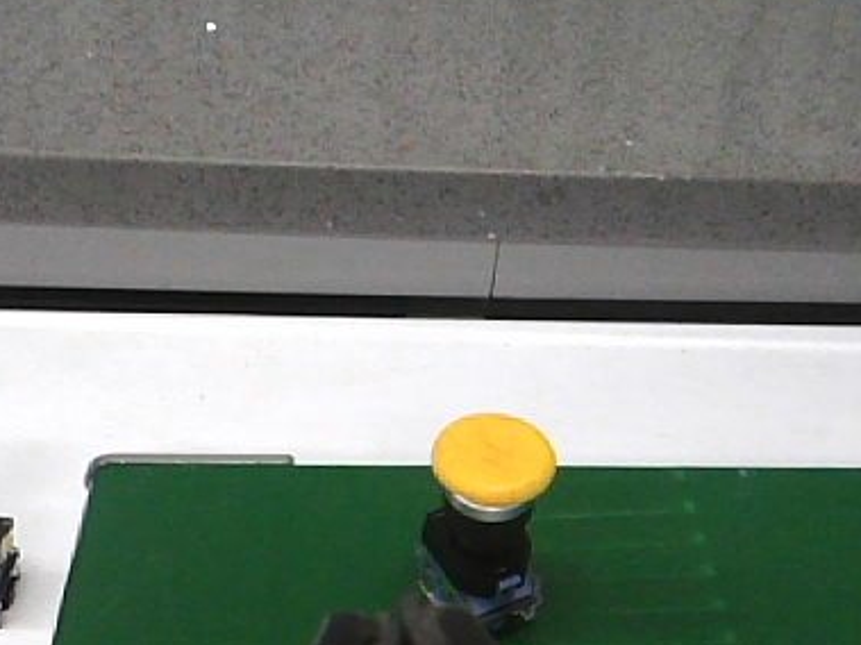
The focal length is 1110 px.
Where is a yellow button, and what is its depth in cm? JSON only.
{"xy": [494, 459], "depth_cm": 34.8}
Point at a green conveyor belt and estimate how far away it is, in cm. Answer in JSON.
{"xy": [766, 641], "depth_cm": 38.5}
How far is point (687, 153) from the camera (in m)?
0.572
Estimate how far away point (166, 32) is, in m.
0.648
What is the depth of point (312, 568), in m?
0.400
